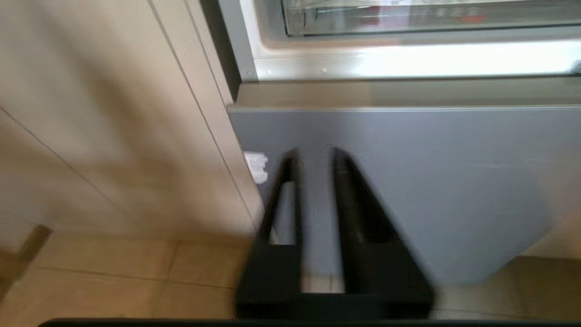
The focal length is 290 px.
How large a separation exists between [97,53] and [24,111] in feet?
0.959

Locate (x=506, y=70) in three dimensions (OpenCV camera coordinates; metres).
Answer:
(0.289, -0.125, 0.387)

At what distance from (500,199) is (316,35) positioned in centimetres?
43.9

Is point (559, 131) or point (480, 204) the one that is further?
point (480, 204)

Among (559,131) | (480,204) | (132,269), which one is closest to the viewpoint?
(559,131)

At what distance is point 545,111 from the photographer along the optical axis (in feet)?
1.180

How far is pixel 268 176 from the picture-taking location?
1.795ft

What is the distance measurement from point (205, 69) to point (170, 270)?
89.4 centimetres

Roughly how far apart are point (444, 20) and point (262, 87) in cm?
26.3

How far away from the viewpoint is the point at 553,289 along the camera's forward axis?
88.6cm

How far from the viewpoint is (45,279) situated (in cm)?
111.7

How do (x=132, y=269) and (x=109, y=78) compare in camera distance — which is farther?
(x=132, y=269)

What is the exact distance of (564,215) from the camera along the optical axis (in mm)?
547

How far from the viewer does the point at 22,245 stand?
44.59 inches

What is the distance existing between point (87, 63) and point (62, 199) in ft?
2.242

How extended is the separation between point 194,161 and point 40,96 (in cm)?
32.0

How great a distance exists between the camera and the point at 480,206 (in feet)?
1.812

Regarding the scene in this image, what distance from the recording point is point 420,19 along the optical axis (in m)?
0.383

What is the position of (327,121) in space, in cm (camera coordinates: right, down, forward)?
(5.1, -6.0, 42.0)

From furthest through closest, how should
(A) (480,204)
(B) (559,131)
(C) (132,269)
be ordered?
(C) (132,269) → (A) (480,204) → (B) (559,131)

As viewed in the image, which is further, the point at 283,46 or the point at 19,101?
the point at 19,101

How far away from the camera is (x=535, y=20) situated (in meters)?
0.360

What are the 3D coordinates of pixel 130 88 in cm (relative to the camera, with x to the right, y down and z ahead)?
(-29.3, -13.7, 52.9)
